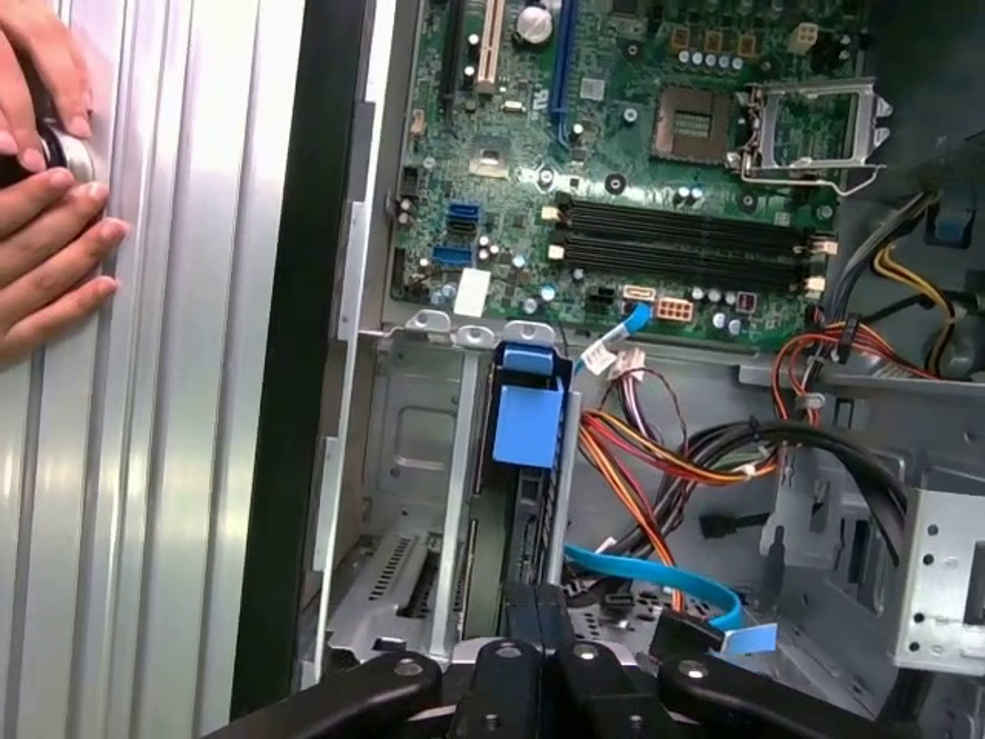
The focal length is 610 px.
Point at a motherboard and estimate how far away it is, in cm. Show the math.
Pixel: (613, 154)
Endpoints: (403, 166), (843, 175)
Span in pixels = √((843 - 403)² + (175 - 166)²) = 440 px
Real span ≈ 24.0 cm
Distance from the camera = focal length · real span / span in pixels = 610 · 24.0 / 440 = 33.3 cm
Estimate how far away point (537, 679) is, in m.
0.10
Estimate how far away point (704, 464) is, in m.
0.31
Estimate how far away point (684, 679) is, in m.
0.10
